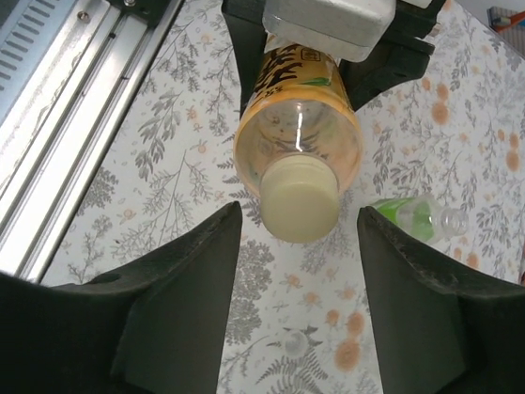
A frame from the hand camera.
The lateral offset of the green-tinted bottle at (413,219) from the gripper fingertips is 12.8 cm to the right.
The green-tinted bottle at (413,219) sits 42.2 cm from the camera.
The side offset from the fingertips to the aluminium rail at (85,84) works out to 22.9 cm to the left.
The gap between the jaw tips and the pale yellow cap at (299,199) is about 0.6 cm.
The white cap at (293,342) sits 37.1 cm from the gripper's fingertips.
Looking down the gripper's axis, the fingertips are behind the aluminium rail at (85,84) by 23.5 cm.
